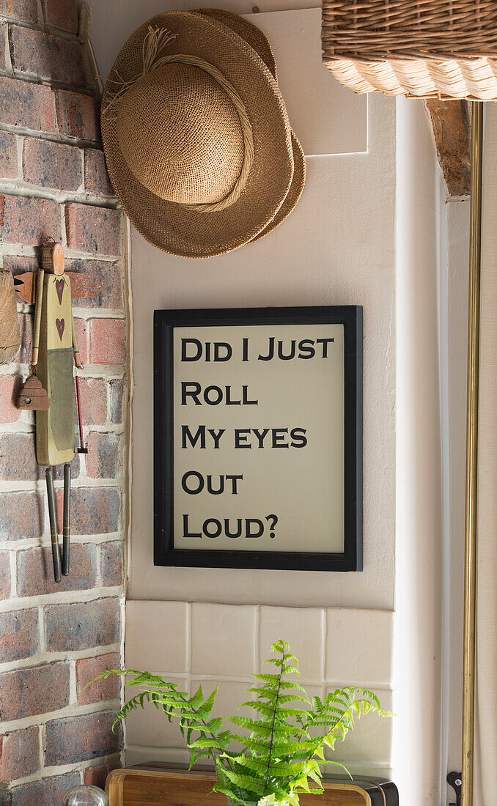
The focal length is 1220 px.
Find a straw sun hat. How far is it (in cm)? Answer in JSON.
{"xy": [200, 135], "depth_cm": 164.4}
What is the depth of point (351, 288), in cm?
175.2
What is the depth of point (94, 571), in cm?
177.1
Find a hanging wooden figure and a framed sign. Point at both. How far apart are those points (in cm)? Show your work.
Hanging wooden figure: at (56, 386), depth ≈ 169.6 cm
Framed sign: at (258, 438), depth ≈ 176.9 cm
Difference in the image plane ≈ 29.2 cm
Depth difference = 176.9 - 169.6 = 7.3 cm
Total distance = sqrt(difference in the image plane^2 + depth difference^2) = sqrt(29.2^2 + 7.3^2) = 30.1 cm
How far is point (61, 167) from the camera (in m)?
1.733
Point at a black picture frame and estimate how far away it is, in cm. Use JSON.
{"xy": [350, 438], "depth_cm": 172.7}
